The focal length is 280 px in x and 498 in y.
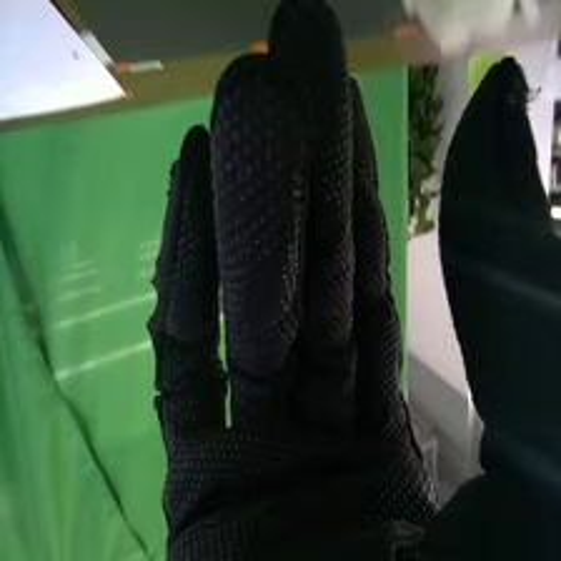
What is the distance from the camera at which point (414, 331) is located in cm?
319.7

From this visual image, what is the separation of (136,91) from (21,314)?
1154 mm

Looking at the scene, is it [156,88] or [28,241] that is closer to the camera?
[156,88]

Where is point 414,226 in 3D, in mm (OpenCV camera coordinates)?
(1296, -290, 2787)

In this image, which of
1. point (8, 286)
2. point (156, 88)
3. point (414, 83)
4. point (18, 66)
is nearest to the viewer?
point (18, 66)

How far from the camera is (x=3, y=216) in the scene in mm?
1013

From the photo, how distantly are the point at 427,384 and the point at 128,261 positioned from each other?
303.0 centimetres

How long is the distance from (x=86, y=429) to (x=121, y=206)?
0.566 m

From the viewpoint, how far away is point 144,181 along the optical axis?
1111mm

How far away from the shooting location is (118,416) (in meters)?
1.228

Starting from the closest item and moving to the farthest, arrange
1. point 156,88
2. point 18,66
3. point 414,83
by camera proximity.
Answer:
point 18,66, point 156,88, point 414,83

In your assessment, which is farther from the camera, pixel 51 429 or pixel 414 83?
pixel 414 83

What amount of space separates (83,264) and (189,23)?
115.6cm

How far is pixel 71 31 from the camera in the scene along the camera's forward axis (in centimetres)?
16.5

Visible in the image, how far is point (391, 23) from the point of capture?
10.23 inches

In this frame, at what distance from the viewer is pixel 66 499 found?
1202mm

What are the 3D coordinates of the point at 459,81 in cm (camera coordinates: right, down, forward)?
(162.2, -102.3, 258.2)

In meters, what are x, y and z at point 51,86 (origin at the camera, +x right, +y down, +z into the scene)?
(-0.183, -0.085, 0.221)

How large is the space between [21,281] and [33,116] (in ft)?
3.540

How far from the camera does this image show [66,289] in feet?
3.588

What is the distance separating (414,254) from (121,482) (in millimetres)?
2928

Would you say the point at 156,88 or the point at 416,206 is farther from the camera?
the point at 416,206

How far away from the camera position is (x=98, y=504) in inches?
49.39
